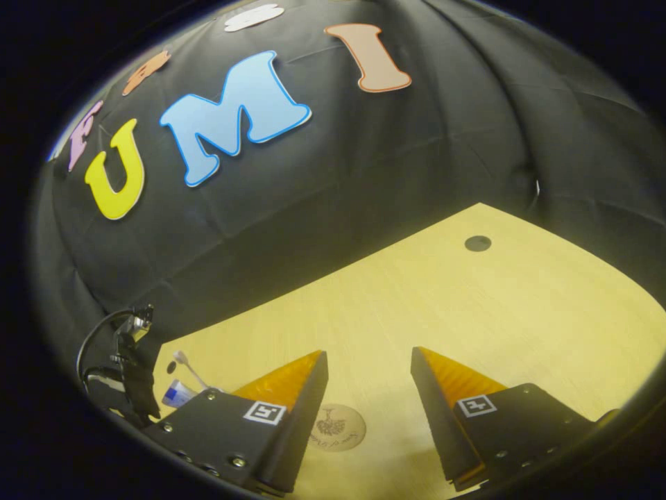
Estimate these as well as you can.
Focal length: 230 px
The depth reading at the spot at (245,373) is 0.367 m.
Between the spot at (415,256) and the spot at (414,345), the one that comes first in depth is the spot at (414,345).
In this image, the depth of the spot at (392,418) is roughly 0.175 m.
